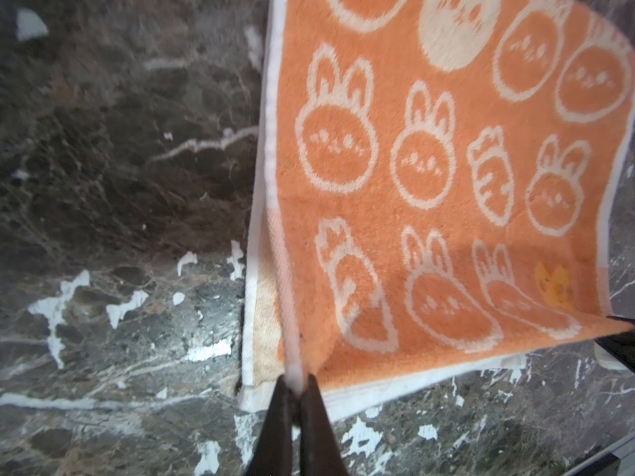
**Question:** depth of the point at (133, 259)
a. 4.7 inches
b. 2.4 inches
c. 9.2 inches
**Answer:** a.

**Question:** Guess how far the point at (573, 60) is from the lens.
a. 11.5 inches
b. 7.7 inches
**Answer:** b.

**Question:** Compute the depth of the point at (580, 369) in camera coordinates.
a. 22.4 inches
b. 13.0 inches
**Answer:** b.

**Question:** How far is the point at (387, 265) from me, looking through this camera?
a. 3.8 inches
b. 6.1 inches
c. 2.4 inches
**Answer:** b.

